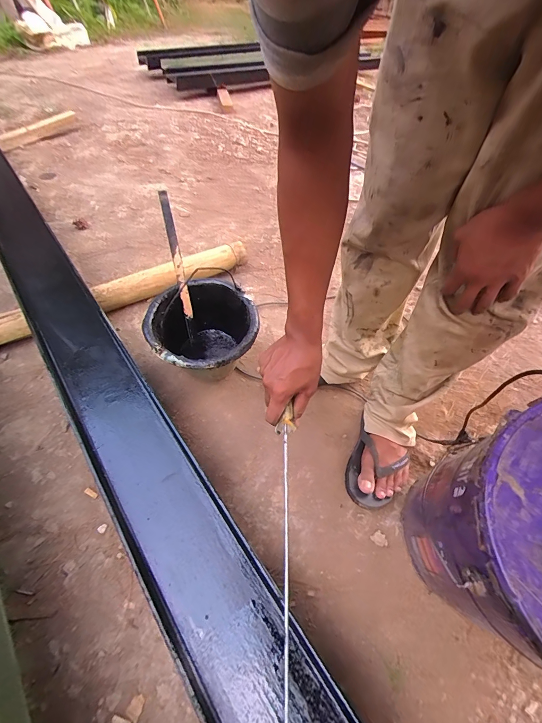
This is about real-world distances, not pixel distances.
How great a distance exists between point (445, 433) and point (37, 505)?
0.894 m

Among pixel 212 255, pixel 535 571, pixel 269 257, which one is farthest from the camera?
pixel 269 257

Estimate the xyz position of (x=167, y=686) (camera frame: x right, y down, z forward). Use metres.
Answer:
(-0.165, 0.517, 0.525)

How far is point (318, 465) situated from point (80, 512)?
0.495 m

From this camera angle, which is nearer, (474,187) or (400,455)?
(474,187)

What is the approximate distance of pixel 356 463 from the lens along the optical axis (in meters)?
0.680

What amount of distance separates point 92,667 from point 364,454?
58.4cm

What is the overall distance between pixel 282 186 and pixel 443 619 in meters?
0.741

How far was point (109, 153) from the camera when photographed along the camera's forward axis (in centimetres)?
160.6

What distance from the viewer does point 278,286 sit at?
3.438 feet

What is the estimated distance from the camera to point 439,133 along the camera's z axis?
0.424 metres

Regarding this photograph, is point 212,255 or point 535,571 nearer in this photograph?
point 535,571

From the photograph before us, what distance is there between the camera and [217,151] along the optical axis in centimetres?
164.0

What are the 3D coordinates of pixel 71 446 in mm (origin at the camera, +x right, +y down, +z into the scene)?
(-441, 188, 729)

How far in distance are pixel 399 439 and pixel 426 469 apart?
0.101m

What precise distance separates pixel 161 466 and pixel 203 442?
16.9cm

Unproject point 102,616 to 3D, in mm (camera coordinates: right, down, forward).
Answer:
(-290, 438, 567)

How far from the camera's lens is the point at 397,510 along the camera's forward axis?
0.666 m

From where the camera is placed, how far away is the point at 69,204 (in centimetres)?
129.3

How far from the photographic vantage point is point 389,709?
20.46 inches

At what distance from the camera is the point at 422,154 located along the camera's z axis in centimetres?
44.0

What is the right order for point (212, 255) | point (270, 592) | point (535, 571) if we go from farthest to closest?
1. point (212, 255)
2. point (270, 592)
3. point (535, 571)

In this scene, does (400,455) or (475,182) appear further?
(400,455)
